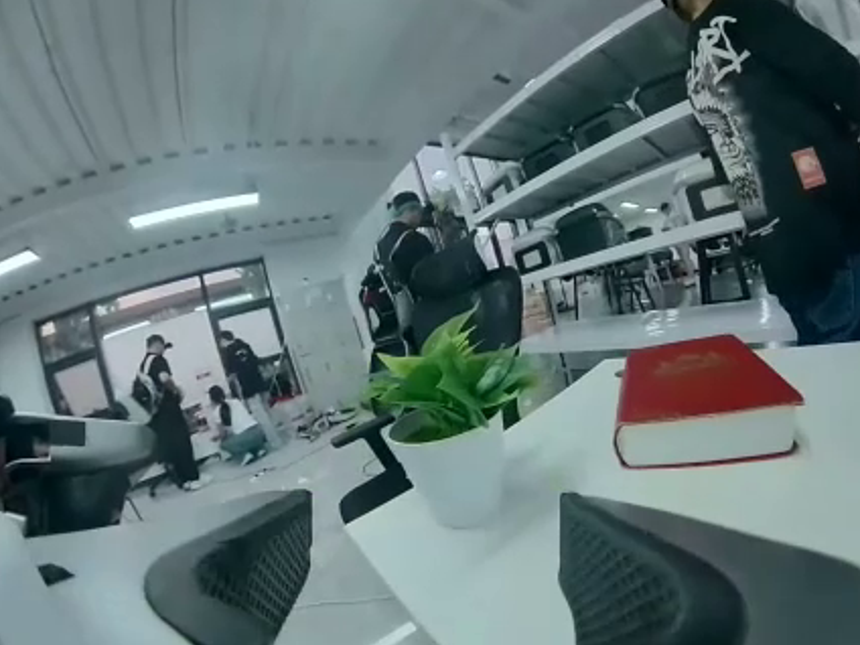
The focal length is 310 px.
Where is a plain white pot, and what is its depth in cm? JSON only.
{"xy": [457, 467], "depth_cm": 24.4}
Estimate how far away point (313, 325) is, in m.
4.310
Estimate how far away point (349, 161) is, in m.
2.973
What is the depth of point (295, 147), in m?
2.638
